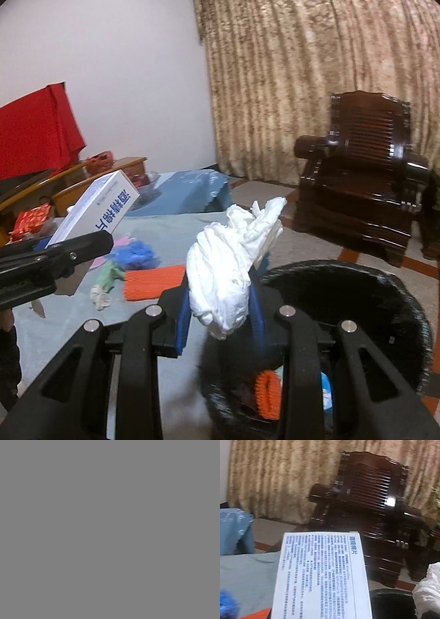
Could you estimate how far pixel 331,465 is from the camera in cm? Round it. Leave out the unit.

193

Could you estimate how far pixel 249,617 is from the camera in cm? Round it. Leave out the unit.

28

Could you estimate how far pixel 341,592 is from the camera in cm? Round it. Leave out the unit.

9

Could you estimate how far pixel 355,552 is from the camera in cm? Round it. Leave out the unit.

11

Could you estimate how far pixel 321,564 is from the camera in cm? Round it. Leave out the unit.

11

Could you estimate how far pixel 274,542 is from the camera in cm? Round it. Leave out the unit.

169

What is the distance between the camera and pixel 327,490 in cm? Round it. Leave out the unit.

127

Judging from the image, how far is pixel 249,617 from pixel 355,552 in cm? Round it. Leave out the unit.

28

